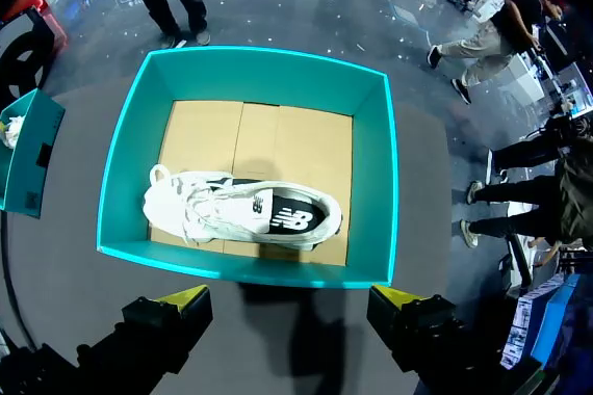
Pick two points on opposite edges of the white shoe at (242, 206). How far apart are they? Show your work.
Actual size ~ 7.5 cm
Edge pixels: (239, 241), (245, 181)
Size in pixels = sqrt((245 - 239)**2 + (241 - 181)**2) = 60 px
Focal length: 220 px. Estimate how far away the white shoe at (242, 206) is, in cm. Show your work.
Depth = focal length * actual size / size in pixels = 220 * 7.5 / 60 = 27.5 cm
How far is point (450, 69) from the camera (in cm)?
155.6
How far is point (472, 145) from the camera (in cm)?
144.3
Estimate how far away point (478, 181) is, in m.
1.34
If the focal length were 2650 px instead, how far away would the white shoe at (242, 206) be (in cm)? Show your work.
Depth = focal length * actual size / size in pixels = 2650 * 7.5 / 60 = 331.2 cm
